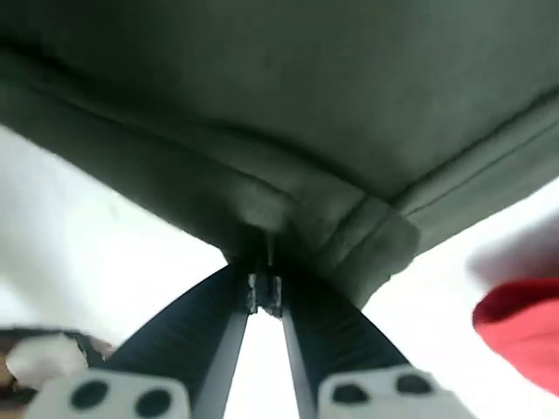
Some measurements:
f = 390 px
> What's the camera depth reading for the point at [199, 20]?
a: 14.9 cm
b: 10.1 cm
b: 10.1 cm
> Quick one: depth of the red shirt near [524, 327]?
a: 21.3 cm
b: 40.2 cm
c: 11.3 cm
c: 11.3 cm
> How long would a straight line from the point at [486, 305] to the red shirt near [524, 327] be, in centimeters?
1.1 cm.
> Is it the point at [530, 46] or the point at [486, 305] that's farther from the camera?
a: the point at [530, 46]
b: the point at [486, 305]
b: the point at [486, 305]
